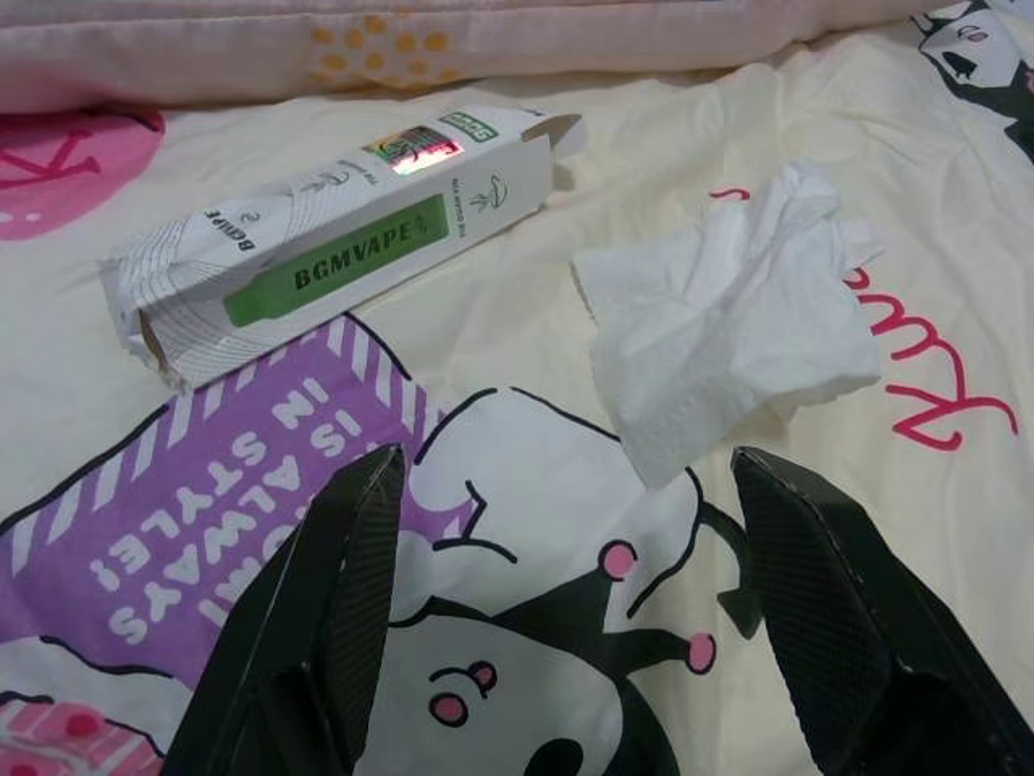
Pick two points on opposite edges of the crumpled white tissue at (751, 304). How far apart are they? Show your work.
Physical size ≈ 10.8 cm
Opposite edges: (595, 381), (871, 247)
Size in pixels = √((871 − 595)² + (381 − 247)²) = 307 px
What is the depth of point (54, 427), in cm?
17.4
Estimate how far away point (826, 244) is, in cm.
18.9
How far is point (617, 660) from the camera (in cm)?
18.4
